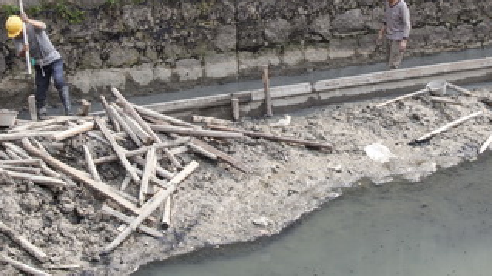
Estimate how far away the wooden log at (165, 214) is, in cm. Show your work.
Edges: (169, 195), (166, 229)
Actual size ~ 37.1 cm
Size in the image = sqrt((169 - 166)**2 + (229 - 195)**2) = 34 px
Focal length ~ 840 px
Distance = focal length * actual size / size in the image = 840 * 37.1 / 34 = 916.6 cm
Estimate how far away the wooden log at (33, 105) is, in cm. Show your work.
Edges: (30, 94), (33, 120)
Actual size ~ 33.1 cm
Size in the image = sqrt((33 - 30)**2 + (120 - 94)**2) = 26 px
Distance = focal length * actual size / size in the image = 840 * 33.1 / 26 = 1069.4 cm
